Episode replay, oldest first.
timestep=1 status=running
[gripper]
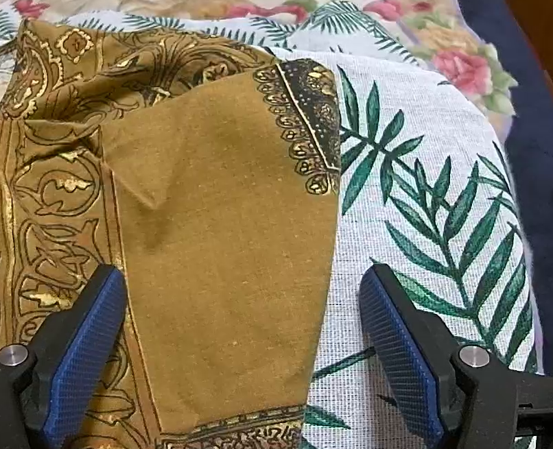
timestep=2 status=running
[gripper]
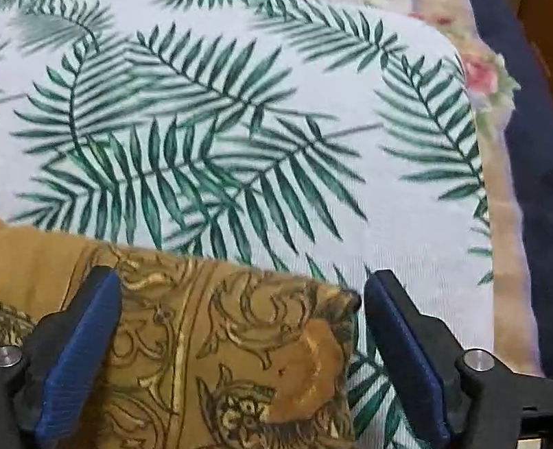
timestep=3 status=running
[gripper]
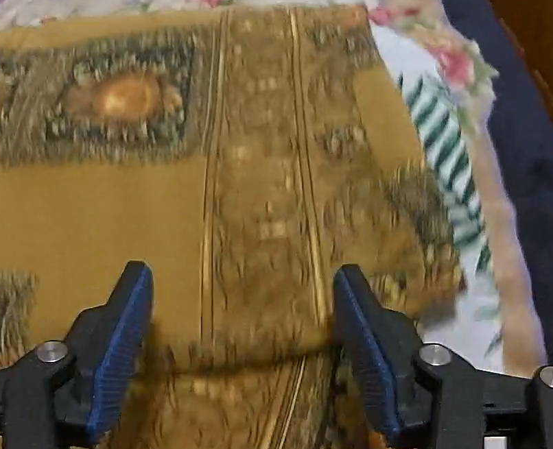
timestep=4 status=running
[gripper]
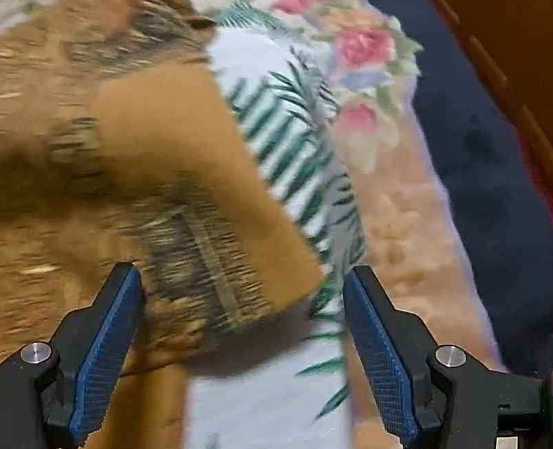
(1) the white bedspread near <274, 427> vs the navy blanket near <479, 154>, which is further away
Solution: I think the navy blanket.
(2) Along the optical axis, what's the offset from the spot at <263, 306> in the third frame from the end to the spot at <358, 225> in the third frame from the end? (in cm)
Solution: The gap is 5.5 cm.
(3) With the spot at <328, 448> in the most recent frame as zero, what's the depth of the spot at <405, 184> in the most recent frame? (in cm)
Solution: The spot at <405, 184> in the most recent frame sits 38.7 cm further back.
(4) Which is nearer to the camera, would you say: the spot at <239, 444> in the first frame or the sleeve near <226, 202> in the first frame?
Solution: The spot at <239, 444> in the first frame is the nearer one.
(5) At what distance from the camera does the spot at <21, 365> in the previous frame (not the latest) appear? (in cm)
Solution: About 6.8 cm.
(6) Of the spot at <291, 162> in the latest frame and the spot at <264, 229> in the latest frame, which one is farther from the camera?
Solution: The spot at <291, 162> in the latest frame is the farther one.
